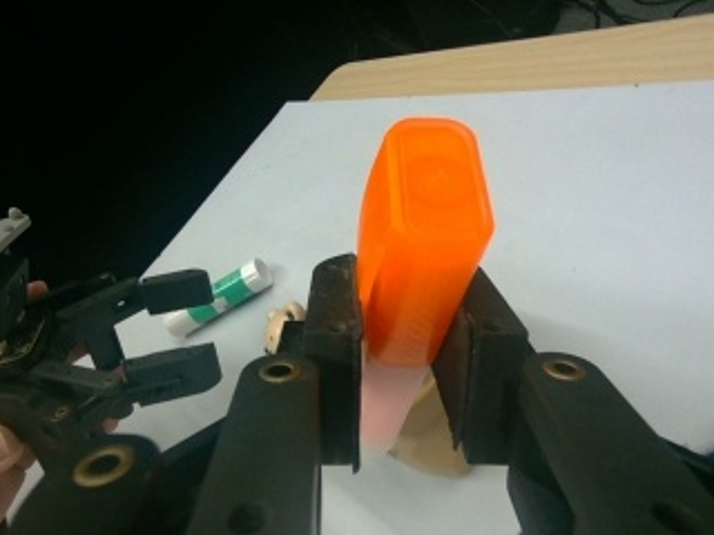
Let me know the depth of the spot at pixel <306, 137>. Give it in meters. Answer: ~0.516 m
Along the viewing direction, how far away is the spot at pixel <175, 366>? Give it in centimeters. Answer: ~22.1 cm
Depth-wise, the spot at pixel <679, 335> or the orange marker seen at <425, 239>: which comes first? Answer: the orange marker seen at <425, 239>
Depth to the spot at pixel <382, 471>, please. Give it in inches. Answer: ~9.9 in
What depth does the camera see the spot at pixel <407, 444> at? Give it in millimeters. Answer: ~198 mm
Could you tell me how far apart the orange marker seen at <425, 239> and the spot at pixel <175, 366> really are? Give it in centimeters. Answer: ~18.6 cm
